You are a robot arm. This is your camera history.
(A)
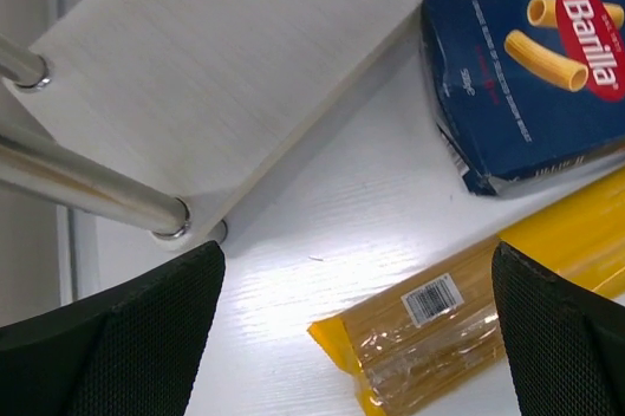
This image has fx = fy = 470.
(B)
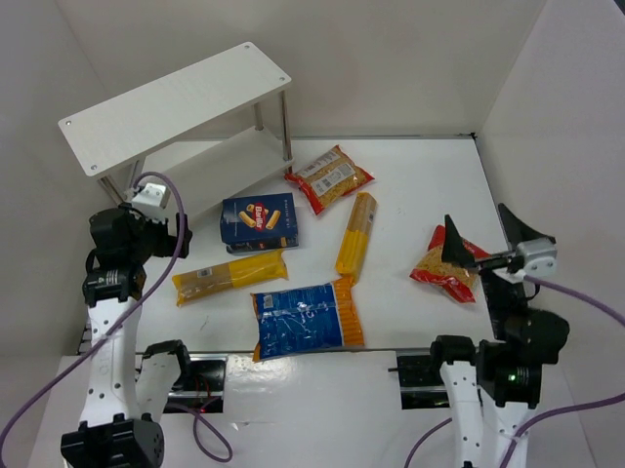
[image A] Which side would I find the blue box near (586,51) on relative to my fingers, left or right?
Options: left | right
right
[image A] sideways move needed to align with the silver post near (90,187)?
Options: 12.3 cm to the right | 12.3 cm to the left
12.3 cm to the left
